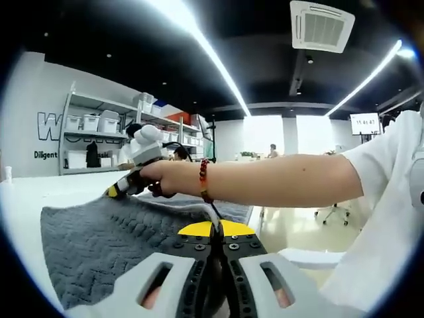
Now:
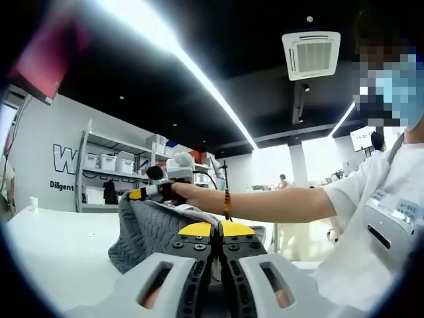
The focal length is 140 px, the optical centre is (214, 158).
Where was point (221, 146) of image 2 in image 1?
[212, 108]
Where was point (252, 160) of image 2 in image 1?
[243, 126]
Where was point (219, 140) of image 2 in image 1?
[211, 102]
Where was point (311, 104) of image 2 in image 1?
[311, 79]
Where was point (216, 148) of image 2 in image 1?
[207, 111]
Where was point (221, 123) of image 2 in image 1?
[214, 85]
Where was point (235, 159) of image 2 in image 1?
[226, 124]
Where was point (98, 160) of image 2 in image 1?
[81, 122]
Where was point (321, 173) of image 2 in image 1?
[313, 150]
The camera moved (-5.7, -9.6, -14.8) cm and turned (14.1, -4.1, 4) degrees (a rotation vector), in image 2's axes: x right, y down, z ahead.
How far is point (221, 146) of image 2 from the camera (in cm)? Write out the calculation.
Same point in image 1: (212, 108)
Lens distortion: small
Without the rotation = (212, 108) rotated by (-14.1, 4.1, -4) degrees = (220, 144)
Parallax in y = 144 - 146 = -2 px, too small to triangulate
Depth by eye ≈ 526.5 cm
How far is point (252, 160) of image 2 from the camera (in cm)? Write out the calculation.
Same point in image 1: (243, 126)
Lens distortion: small
Without the rotation = (243, 126) rotated by (-14.1, 4.1, -4) degrees = (252, 158)
Parallax in y = 158 - 160 = -2 px, too small to triangulate
Depth by eye ≈ 564.9 cm
